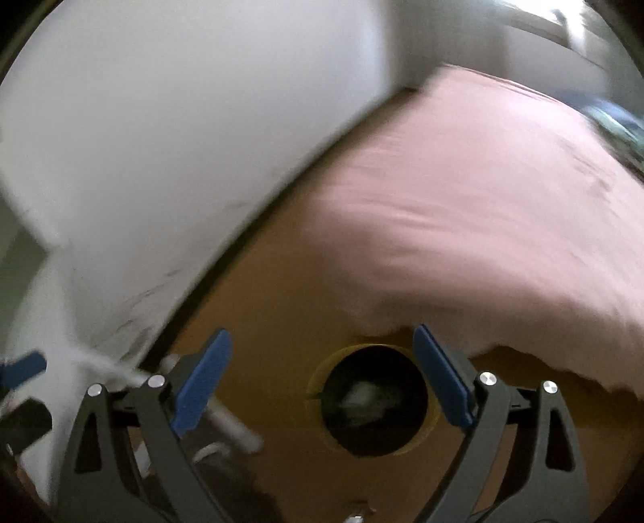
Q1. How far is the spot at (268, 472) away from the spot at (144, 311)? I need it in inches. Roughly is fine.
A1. about 28 inches

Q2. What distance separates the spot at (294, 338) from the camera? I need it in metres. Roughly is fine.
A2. about 0.74 metres

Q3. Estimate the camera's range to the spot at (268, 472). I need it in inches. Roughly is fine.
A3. about 20 inches

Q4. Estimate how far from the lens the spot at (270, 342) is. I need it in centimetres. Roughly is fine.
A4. about 75 centimetres

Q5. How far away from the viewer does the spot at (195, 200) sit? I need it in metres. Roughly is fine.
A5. about 0.80 metres

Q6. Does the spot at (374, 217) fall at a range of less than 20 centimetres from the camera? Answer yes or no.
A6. no

